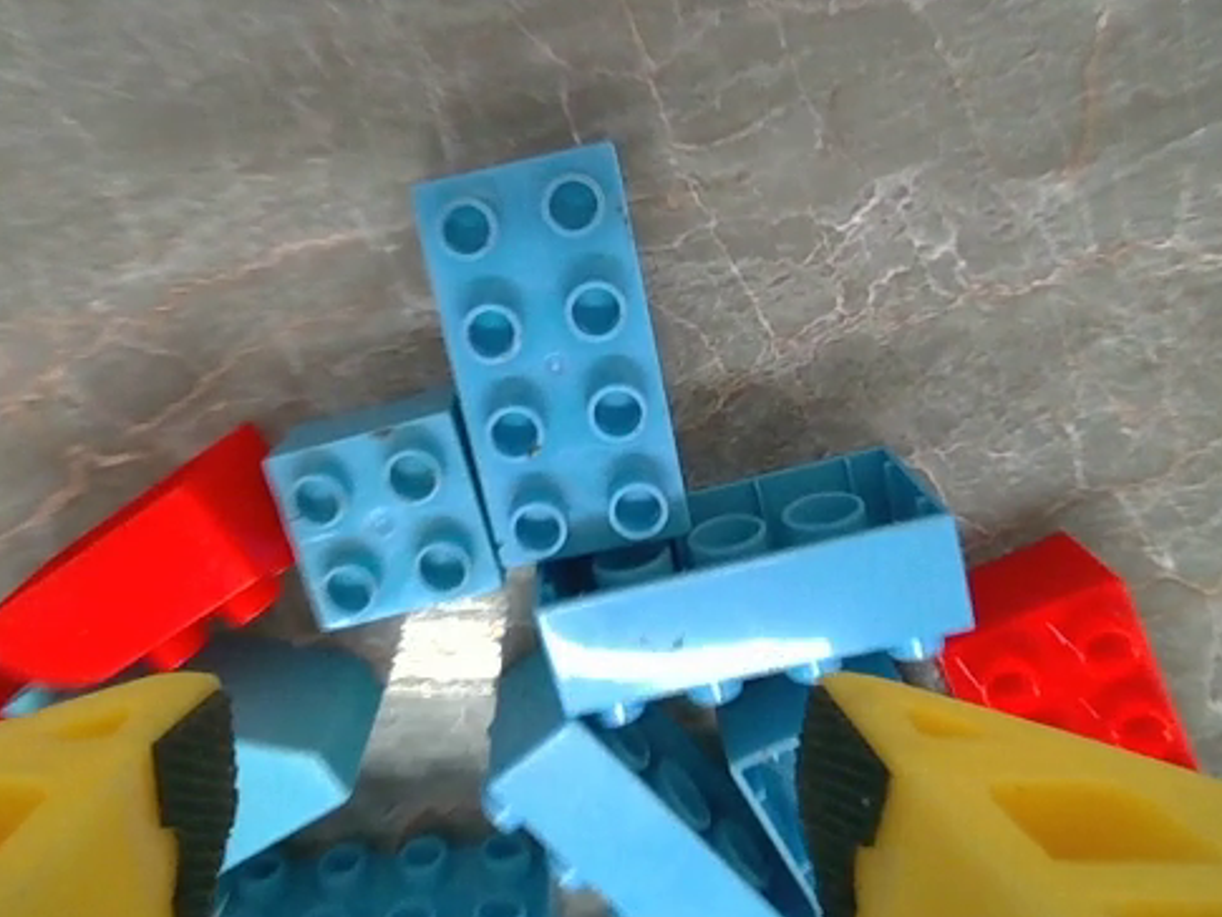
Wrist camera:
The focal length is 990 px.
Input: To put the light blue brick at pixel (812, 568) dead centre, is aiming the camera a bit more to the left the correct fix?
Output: no
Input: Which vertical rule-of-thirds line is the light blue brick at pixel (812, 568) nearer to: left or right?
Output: right
